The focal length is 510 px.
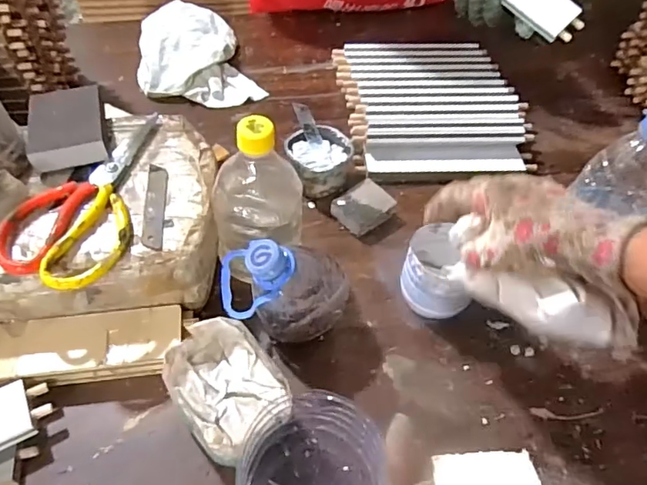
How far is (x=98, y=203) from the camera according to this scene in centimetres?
44.9

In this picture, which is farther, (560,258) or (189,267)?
(189,267)

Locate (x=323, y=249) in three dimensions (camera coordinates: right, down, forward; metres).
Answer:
(-0.001, 0.008, 0.553)

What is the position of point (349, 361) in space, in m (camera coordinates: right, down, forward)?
(0.024, 0.112, 0.486)

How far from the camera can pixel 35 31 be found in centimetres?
61.8

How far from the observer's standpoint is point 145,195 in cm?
47.1

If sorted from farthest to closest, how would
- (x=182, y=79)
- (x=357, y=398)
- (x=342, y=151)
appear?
1. (x=182, y=79)
2. (x=342, y=151)
3. (x=357, y=398)

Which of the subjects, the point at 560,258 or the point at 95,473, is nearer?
the point at 560,258

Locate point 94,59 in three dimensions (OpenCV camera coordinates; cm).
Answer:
(-34.9, -27.8, 76.2)

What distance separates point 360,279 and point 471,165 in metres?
0.22

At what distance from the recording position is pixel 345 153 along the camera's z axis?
60.6 centimetres

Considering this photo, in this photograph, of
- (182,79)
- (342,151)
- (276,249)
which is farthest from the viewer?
(182,79)

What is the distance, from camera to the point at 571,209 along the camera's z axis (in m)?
0.34

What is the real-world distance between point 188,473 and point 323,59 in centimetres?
61.1

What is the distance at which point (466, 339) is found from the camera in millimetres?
505

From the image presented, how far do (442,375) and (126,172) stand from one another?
35.1cm

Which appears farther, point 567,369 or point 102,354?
point 567,369

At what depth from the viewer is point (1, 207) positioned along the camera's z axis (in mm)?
432

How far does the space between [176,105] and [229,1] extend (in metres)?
0.99

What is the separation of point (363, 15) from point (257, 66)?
0.23 m

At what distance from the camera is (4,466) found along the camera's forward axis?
15.66 inches

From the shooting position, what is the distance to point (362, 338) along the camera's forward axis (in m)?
0.50

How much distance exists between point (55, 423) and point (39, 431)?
0.01 metres
